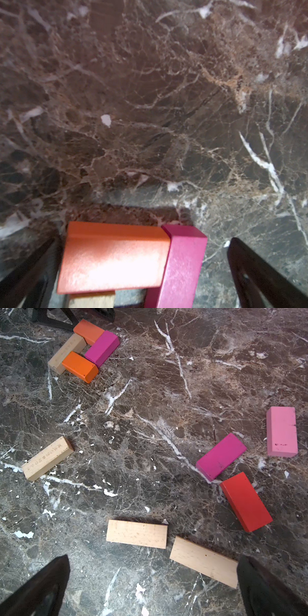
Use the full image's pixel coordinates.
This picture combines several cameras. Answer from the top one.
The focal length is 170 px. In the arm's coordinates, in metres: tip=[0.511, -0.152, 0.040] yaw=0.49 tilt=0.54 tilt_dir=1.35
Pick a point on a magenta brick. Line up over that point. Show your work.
Magenta brick: at (182, 266)
Going straight down, the gripper lands at: (139, 243)
Offset right in the picture ≈ 0.029 m
Offset up in the picture ≈ -0.021 m
Picture right, in the arm's axes = (cos(yaw), sin(yaw)) = (cos(0.49), sin(0.49)) = (0.882, 0.471)
Picture up, in the arm's axes = (-sin(yaw), cos(yaw)) = (-0.471, 0.882)
Move = offset right * picture right + offset up * picture up = 0.029 * (0.882, 0.471) + (-0.021) * (-0.471, 0.882) = (0.035, -0.005) m
Target = tip + move = (0.511, -0.152) + (0.035, -0.005) = (0.546, -0.157) m
Distance to move = sqrt(0.035^2 + (-0.005)^2) = 0.035 m
Lined up before moving (within 0.02 m)? 0.035 >= 0.02, so no
